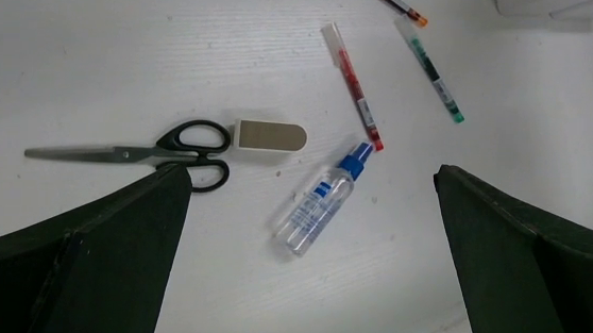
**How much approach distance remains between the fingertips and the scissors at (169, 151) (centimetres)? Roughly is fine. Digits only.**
13

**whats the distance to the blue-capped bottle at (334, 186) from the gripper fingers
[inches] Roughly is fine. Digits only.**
10

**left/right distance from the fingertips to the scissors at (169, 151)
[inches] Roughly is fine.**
5 to the left

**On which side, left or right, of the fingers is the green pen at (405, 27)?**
right

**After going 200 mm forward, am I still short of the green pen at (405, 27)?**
Yes.

